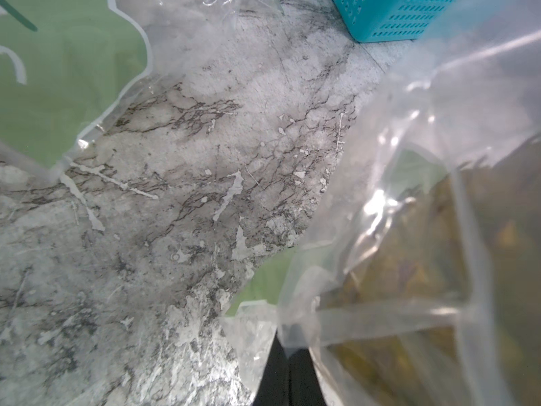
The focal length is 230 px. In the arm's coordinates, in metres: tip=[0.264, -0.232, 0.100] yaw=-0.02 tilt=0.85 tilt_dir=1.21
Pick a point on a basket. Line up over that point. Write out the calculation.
Basket: at (378, 20)
Going straight down, the gripper lands at: (244, 312)
Error right in the picture: about 0.133 m
Error up in the picture: about 0.299 m
Picture right, in the arm's axes = (cos(yaw), sin(yaw)) = (cos(-0.02), sin(-0.02)) = (1.000, -0.020)
Picture up, in the arm's axes = (-sin(yaw), cos(yaw)) = (0.020, 1.000)
Move = error right * picture right + error up * picture up = 0.133 * (1.000, -0.020) + 0.299 * (0.020, 1.000) = (0.139, 0.296) m
Target = tip + move = (0.264, -0.232) + (0.139, 0.296) = (0.403, 0.064) m
Distance to move = sqrt(0.139^2 + 0.296^2) = 0.327 m
Lined up before moving (within 0.02 m)? 0.327 >= 0.02, so no
